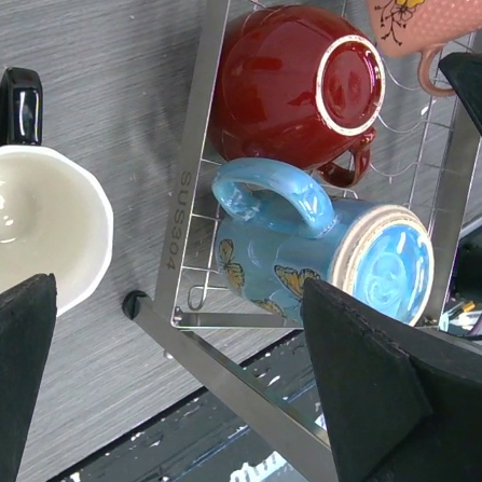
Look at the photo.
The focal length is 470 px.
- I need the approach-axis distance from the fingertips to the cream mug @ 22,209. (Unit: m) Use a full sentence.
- The along-axis distance from the fingertips to the cream mug @ 22,209 works out to 0.11 metres.
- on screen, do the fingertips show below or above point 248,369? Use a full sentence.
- In the image, the fingertips are above point 248,369.
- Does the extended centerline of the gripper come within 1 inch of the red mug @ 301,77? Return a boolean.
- false
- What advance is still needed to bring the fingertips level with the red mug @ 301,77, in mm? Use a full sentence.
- The approach depth from the fingertips to the red mug @ 301,77 is about 146 millimetres.
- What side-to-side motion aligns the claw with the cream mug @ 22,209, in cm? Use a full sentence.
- The horizontal offset in the image from the tool tip to the cream mug @ 22,209 is 10 centimetres left.
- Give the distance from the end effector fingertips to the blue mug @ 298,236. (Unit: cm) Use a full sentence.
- Measured at the fingertips, my distance to the blue mug @ 298,236 is 13 centimetres.
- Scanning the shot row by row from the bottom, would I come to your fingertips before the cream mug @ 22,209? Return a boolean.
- True.
